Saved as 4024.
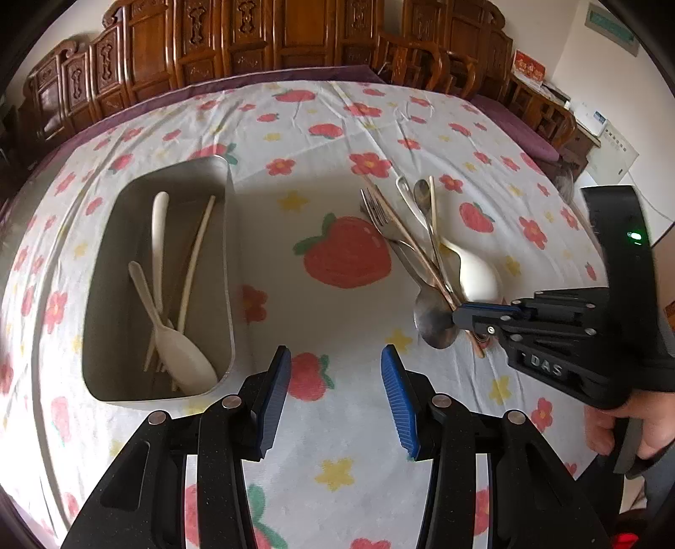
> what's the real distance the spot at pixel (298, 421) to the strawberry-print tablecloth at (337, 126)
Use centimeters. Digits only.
37.6
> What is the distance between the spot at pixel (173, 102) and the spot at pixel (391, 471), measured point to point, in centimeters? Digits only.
113.0
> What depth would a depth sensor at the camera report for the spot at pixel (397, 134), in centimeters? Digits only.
34.4
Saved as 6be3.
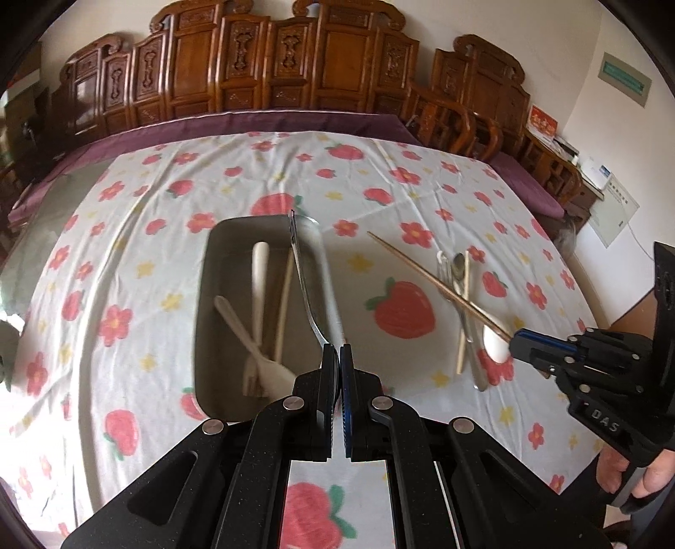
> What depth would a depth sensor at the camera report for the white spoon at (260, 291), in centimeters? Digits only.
24.3
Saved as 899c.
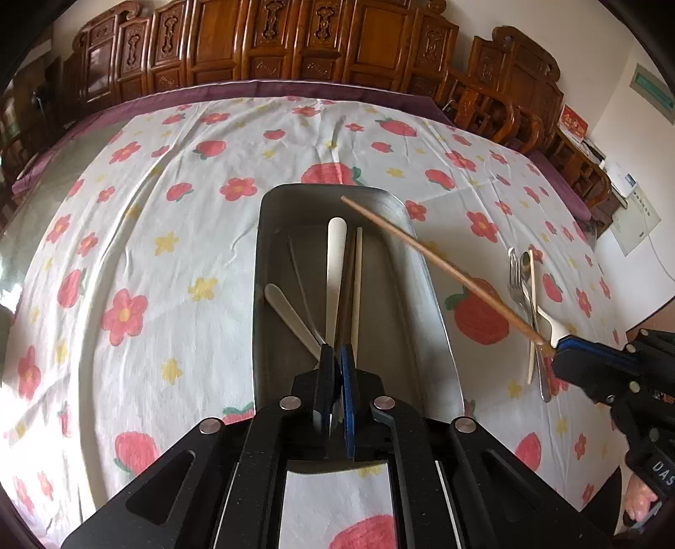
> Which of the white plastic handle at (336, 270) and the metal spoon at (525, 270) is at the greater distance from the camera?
metal spoon
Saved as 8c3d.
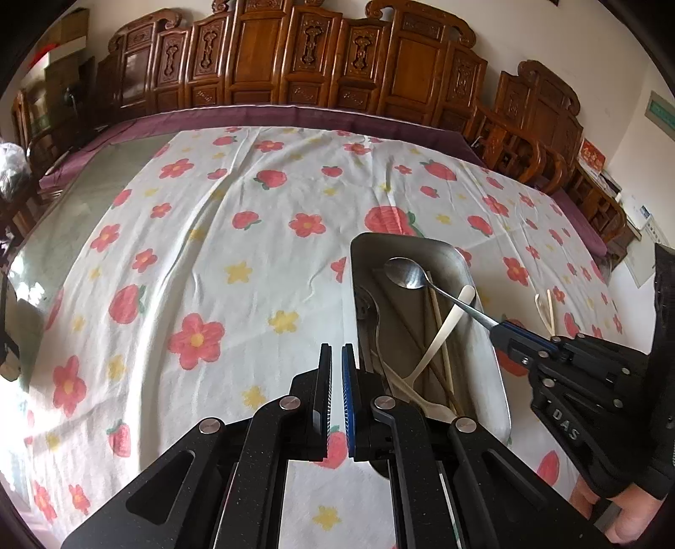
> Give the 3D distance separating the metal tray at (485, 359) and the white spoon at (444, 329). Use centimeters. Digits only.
4.7
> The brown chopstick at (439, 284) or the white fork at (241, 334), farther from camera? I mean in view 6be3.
brown chopstick
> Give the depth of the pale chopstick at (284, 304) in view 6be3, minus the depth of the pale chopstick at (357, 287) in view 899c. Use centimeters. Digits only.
5.7
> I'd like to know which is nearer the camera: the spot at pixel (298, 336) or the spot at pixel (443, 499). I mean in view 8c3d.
spot at pixel (443, 499)
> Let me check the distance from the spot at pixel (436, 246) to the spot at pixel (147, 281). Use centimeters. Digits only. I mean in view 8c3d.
31.5
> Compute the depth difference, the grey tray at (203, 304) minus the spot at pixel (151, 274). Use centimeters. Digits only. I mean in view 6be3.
-5.5
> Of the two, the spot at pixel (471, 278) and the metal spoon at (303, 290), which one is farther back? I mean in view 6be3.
spot at pixel (471, 278)
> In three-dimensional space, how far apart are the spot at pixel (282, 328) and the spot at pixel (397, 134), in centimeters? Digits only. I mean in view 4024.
33.6
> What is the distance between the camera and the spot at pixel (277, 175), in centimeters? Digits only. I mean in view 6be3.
41.3
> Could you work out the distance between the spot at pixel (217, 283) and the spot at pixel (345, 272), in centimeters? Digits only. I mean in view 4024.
10.8
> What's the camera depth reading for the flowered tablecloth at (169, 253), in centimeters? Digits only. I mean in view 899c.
21.4
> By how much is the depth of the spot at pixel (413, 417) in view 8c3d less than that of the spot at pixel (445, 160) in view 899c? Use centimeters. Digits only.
31.7
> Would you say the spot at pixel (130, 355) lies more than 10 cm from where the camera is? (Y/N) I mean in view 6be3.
Y
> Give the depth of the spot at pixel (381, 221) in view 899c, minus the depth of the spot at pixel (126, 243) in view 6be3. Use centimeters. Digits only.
-6.6
